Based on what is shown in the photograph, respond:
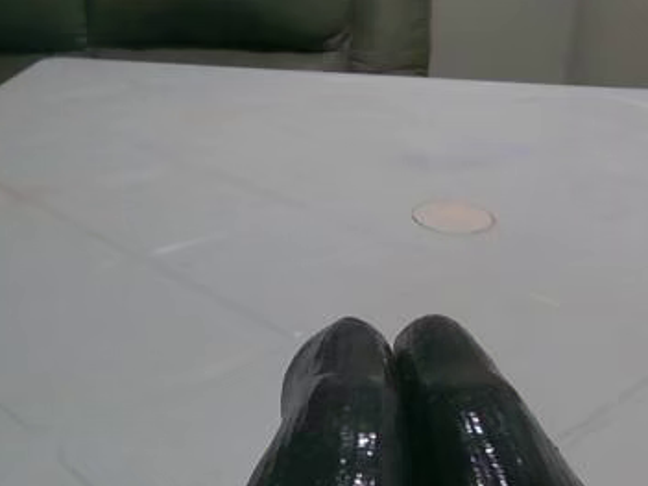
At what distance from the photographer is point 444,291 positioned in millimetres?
354

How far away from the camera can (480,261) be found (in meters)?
0.39

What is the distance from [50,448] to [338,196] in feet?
0.85

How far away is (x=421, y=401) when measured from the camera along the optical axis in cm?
7.4

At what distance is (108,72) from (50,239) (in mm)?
534

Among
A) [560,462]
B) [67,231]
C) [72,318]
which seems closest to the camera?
[560,462]

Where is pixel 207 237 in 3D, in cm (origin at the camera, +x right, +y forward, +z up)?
(-6.3, 40.1, 0.2)

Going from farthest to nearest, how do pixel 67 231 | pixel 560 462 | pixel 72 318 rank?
pixel 67 231 → pixel 72 318 → pixel 560 462

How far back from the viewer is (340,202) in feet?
1.49

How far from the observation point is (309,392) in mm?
74

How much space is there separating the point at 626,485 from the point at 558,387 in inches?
2.16

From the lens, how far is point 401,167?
519 millimetres

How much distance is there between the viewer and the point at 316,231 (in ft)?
1.35

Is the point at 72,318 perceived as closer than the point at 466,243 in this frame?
Yes

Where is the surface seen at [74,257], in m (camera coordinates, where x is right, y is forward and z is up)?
(-0.126, 0.375, -0.008)

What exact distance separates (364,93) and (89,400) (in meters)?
0.65

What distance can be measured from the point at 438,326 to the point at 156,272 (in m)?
0.28

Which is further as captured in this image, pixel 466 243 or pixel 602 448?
pixel 466 243

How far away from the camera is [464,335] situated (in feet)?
0.30

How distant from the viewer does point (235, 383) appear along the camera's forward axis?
0.28 meters

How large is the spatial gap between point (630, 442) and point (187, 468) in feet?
0.50

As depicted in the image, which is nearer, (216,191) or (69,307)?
(69,307)

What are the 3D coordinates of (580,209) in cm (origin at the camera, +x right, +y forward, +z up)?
(15.5, 45.8, 1.9)
